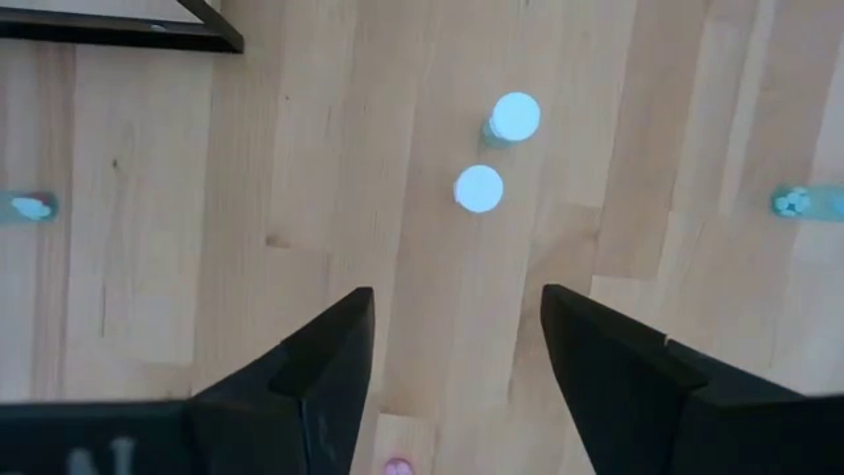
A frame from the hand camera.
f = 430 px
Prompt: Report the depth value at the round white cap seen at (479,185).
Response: That's 239 mm.

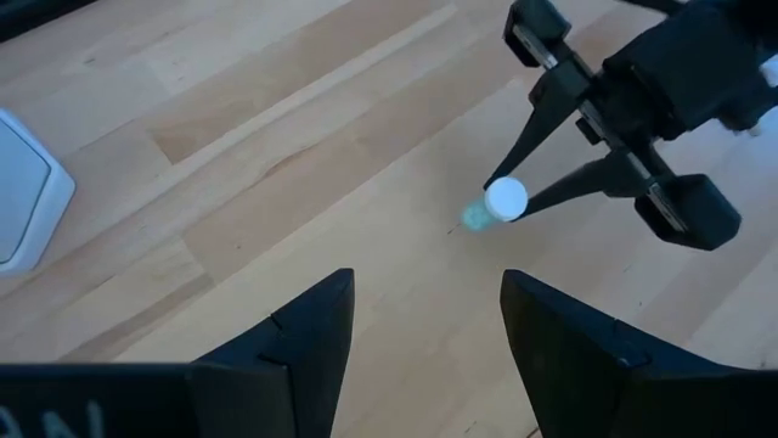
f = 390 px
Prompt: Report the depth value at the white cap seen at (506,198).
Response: That's 252 mm.

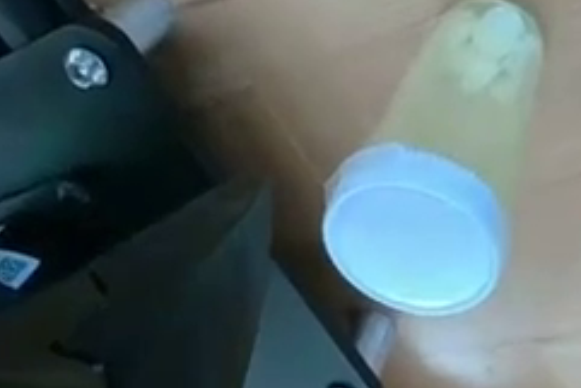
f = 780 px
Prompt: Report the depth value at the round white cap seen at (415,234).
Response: That's 114 mm.

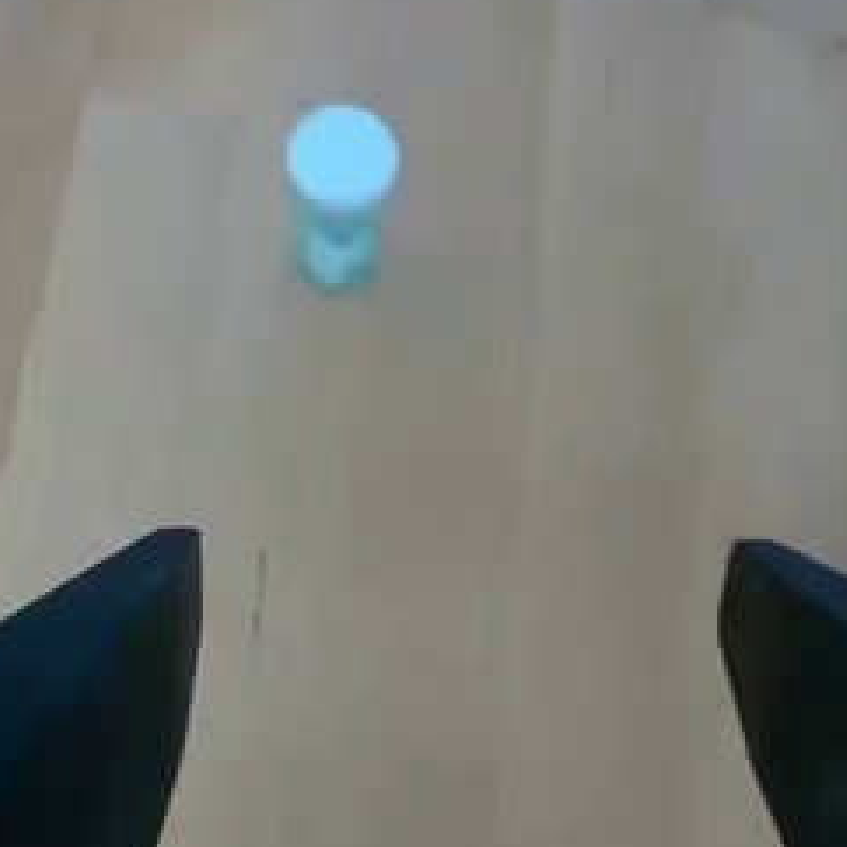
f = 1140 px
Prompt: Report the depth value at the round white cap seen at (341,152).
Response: That's 273 mm.

